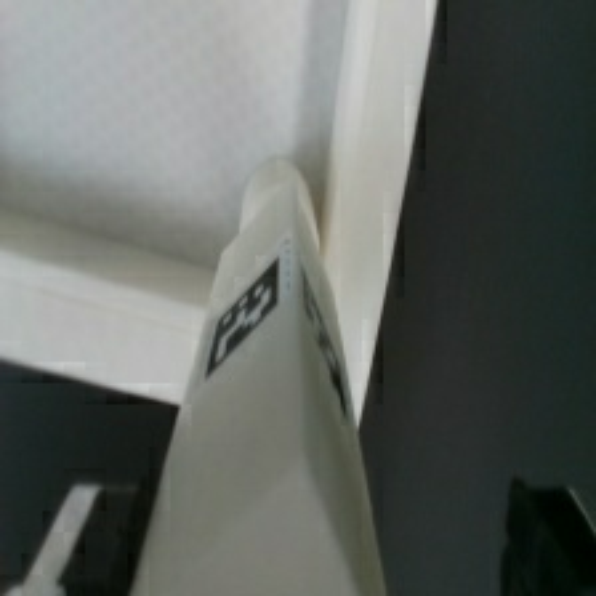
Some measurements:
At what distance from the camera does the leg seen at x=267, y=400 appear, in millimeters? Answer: 70mm
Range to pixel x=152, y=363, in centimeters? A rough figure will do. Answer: 18cm
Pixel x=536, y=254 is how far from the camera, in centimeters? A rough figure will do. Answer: 21cm
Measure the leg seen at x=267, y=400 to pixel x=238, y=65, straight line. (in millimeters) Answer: 127mm
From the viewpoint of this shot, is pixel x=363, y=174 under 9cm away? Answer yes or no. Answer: No
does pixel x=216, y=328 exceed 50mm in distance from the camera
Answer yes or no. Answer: Yes
